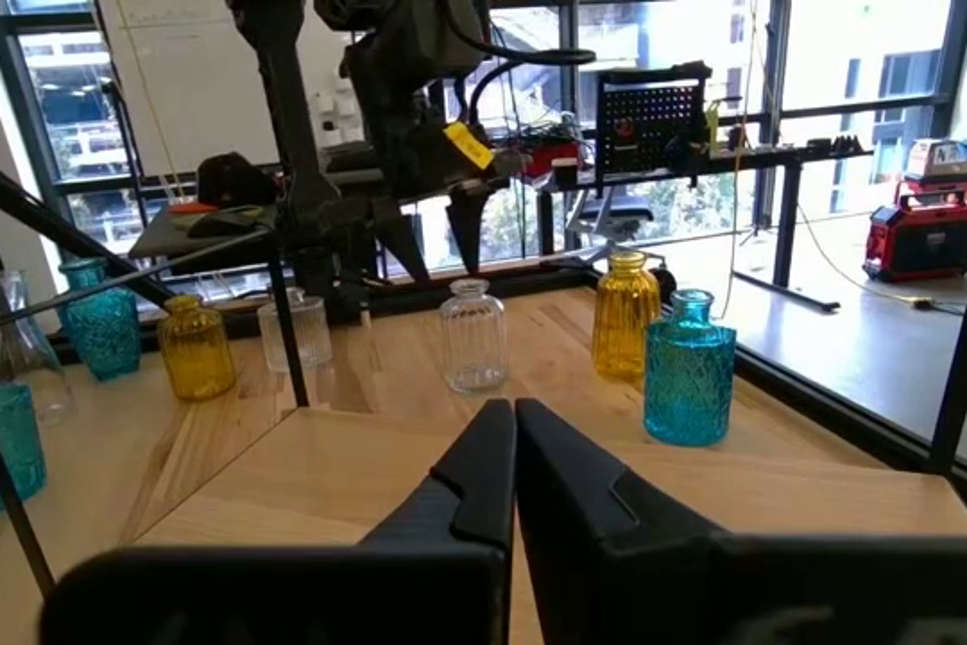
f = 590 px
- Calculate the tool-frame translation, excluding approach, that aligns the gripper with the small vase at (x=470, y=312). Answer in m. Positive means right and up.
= [-0.002, -0.123]
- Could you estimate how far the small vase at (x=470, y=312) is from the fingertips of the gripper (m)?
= 0.428
